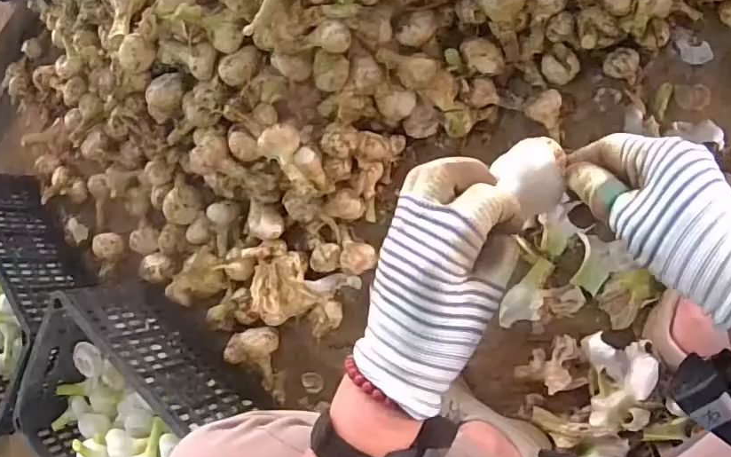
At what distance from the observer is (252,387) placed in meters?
0.81

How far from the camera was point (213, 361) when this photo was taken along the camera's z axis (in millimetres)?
827

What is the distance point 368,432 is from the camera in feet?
0.97

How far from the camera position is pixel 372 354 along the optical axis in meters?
0.31

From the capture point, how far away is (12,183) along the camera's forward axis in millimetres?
955

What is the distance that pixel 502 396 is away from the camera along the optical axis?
680 mm

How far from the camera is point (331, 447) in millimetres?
303

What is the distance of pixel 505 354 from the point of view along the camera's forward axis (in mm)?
681

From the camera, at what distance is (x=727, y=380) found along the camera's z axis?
242mm
